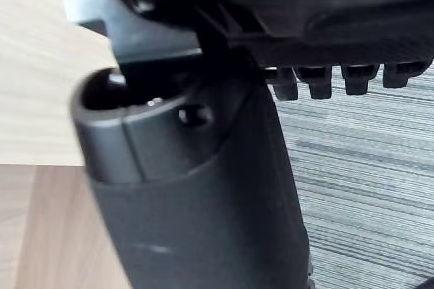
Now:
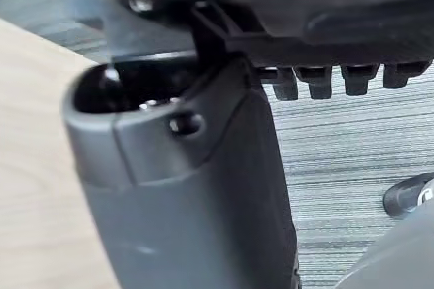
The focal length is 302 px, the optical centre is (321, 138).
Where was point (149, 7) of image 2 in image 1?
on the gripper
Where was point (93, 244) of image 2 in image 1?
hidden
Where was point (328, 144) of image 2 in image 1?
hidden
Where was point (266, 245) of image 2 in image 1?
on the gripper
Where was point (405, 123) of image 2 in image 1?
out of view
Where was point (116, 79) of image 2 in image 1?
on the gripper
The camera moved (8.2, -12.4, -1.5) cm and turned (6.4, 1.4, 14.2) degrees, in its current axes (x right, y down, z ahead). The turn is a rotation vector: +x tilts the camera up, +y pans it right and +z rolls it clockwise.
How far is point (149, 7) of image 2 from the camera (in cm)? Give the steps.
In image 1: it moves with the camera, so can't triangulate
Depth ≈ 4.8 cm
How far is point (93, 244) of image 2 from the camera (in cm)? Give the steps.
In image 1: hidden, so can't triangulate
Depth ≈ 46.7 cm
